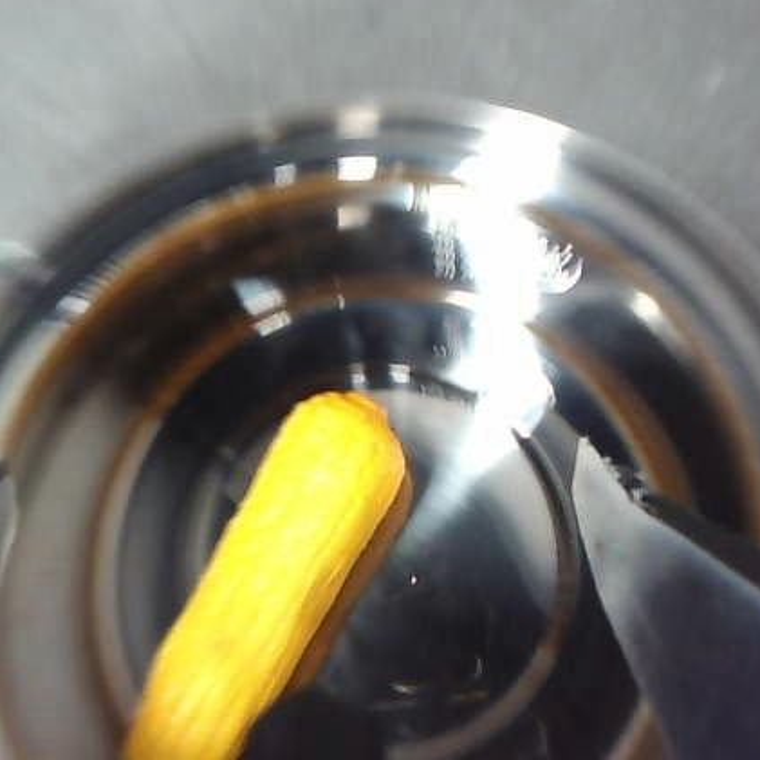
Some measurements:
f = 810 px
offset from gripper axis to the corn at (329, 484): Right 0.9 centimeters, down 6.3 centimeters.
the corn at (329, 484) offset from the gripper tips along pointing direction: 9.8 centimeters.
